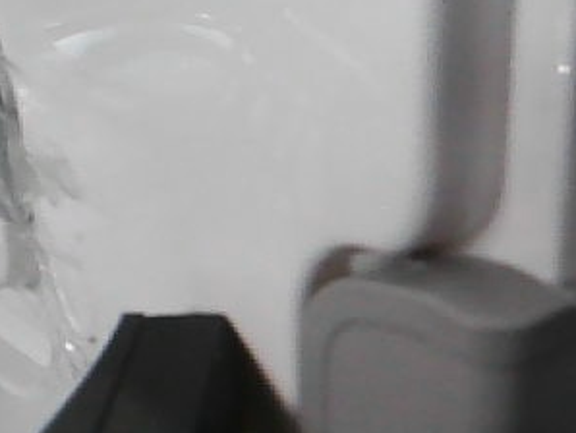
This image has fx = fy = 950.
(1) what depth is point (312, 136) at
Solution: ~0.096 m
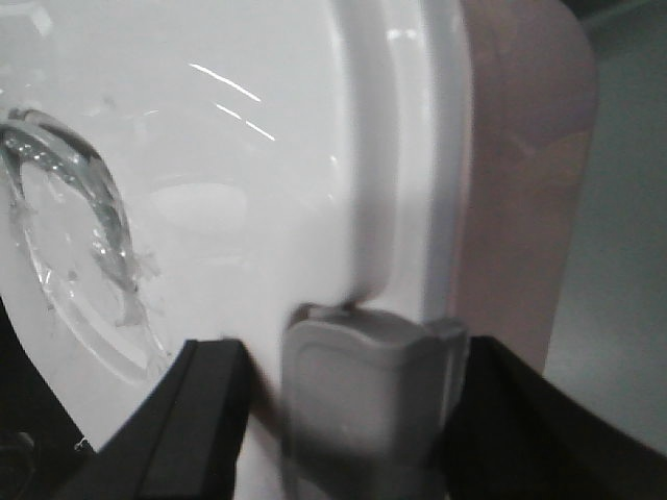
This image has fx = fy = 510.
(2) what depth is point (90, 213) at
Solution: ~0.153 m
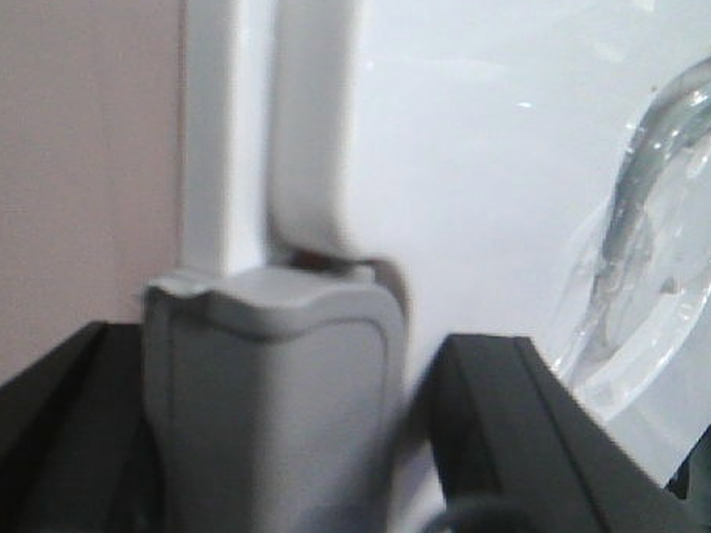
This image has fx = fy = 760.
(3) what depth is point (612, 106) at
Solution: ~0.144 m
